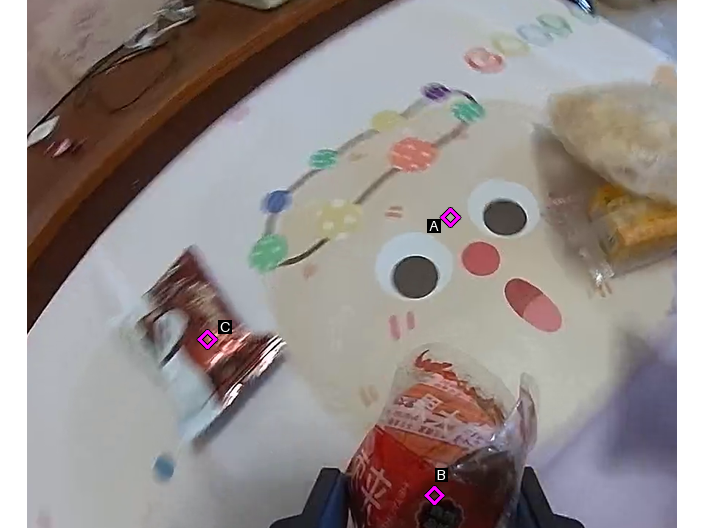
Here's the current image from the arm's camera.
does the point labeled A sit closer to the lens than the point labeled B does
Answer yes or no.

No

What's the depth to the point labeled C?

16 centimeters

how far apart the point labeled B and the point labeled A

12 centimeters

